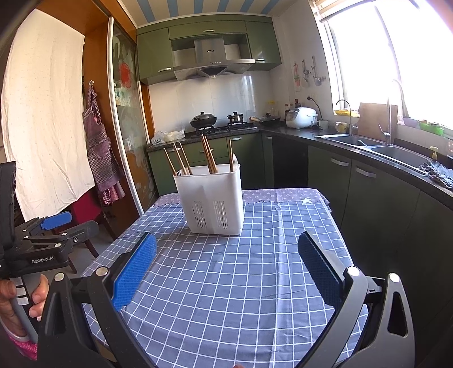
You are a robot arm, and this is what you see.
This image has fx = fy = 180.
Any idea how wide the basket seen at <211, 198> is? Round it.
Something like 14 cm.
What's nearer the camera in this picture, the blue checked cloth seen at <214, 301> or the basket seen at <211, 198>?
The blue checked cloth, by the look of it.
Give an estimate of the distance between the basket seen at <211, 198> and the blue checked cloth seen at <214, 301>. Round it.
That's roughly 21 cm.
